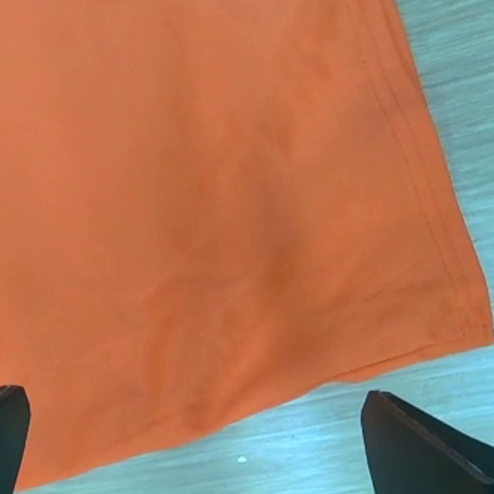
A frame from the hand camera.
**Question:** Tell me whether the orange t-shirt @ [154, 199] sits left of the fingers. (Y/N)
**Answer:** Y

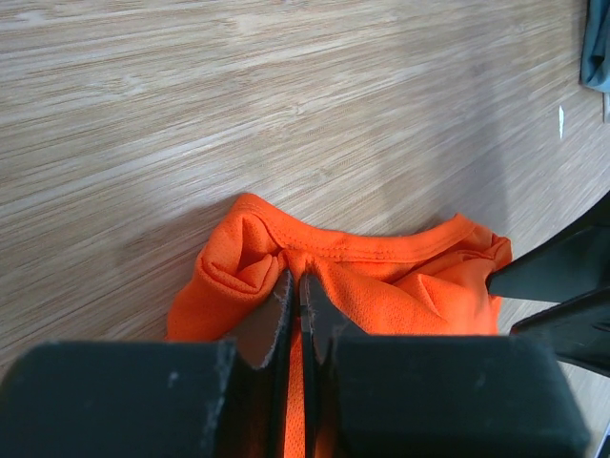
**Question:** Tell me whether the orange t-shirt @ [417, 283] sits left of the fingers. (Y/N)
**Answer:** N

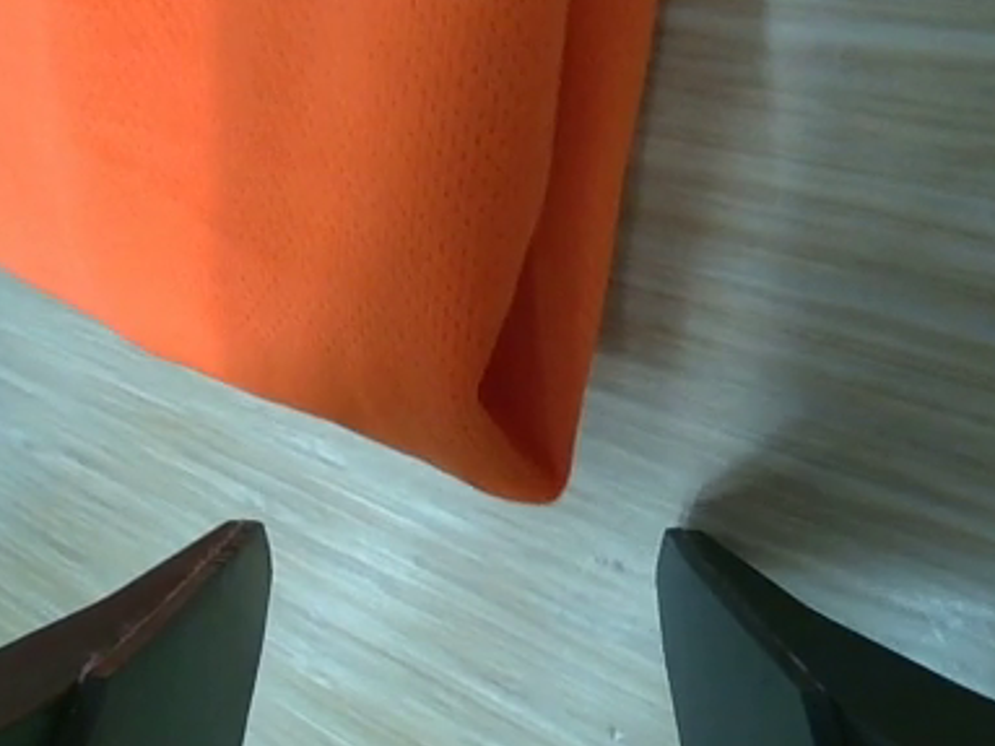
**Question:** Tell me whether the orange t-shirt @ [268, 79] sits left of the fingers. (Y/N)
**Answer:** Y

